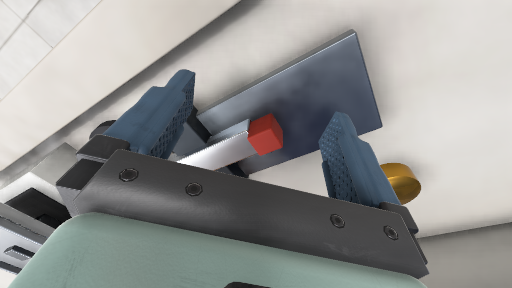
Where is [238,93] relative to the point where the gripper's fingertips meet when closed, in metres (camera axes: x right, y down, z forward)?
(-0.021, -0.024, 0.053)

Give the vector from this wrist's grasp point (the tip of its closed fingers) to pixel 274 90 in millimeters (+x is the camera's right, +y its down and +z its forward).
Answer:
(12, -25, 48)

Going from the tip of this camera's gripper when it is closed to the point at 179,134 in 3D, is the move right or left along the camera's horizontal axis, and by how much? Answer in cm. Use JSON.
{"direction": "left", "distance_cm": 4.8}

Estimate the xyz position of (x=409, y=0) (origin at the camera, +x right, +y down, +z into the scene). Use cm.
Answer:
(11.5, -10.8, 16.4)

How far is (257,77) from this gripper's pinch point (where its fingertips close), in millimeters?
72

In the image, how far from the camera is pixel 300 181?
299 mm

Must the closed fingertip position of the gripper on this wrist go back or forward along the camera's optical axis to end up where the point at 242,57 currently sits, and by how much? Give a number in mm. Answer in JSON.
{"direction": "forward", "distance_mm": 48}

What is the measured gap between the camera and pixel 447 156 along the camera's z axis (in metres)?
0.254

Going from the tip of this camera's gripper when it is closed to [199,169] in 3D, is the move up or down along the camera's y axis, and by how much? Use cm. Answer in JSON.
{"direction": "down", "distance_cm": 3.1}

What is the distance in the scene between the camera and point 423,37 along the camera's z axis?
0.587ft

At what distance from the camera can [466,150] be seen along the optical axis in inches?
9.71

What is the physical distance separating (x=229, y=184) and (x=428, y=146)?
27.2cm

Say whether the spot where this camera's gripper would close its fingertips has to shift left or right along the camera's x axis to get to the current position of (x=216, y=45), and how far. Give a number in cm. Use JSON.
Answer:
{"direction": "left", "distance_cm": 4.0}

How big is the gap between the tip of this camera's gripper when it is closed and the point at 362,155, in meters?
0.070

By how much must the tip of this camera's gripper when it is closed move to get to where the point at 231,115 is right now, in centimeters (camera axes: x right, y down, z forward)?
(-2.9, -0.5, 6.8)

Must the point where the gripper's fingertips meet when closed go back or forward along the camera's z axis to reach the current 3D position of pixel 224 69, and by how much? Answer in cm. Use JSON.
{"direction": "forward", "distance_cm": 5.6}

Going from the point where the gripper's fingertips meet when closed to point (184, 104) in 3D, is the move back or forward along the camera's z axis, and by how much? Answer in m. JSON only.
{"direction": "back", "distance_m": 0.024}

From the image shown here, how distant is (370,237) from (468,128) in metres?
0.254

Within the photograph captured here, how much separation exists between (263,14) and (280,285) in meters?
0.187

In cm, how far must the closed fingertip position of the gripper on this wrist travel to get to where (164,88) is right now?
6.5
